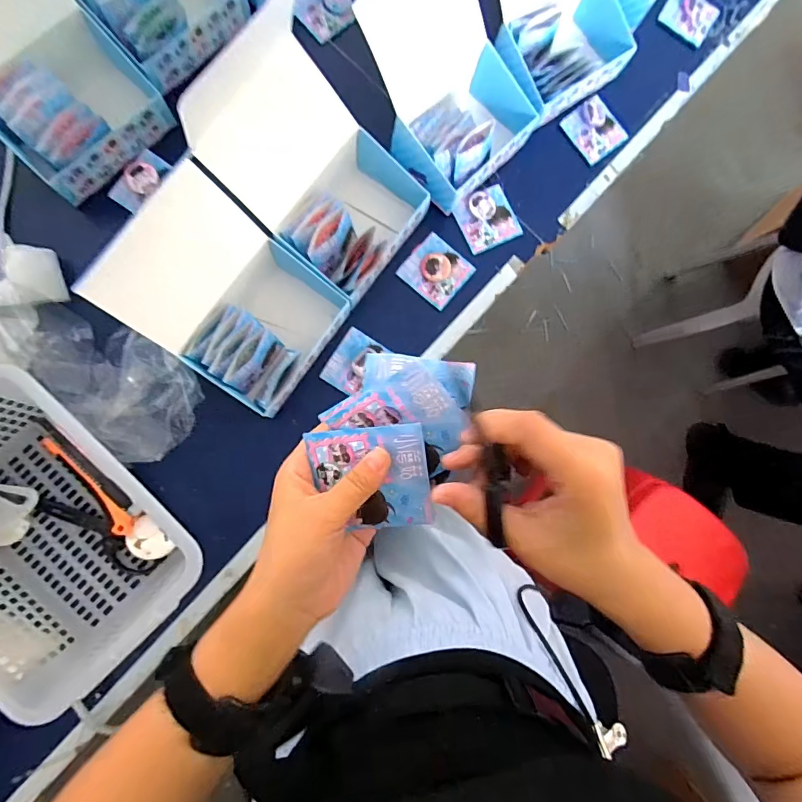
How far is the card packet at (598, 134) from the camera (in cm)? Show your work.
Edges: (576, 107), (611, 153)
Real size ≈ 7.4 cm
Apparent size = √((611 − 576)² + (153 − 107)²) = 58 px
Focal length ≈ 450 px
Distance from the camera = focal length × real size ÷ apparent size = 450 × 7.4 ÷ 58 = 57.4 cm
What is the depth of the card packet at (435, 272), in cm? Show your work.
Edges: (412, 251), (459, 290)
Real size ≈ 7.2 cm
Apparent size = √((459 − 412)² + (290 − 251)²) = 61 px
Distance from the camera = focal length × real size ÷ apparent size = 450 × 7.2 ÷ 61 = 53.1 cm
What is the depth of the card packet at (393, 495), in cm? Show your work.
Edges: (312, 477), (430, 477)
Real size ≈ 7.1 cm
Apparent size = 430 − 312 = 118 px
Distance from the camera = focal length × real size ÷ apparent size = 450 × 7.1 ÷ 118 = 27.1 cm
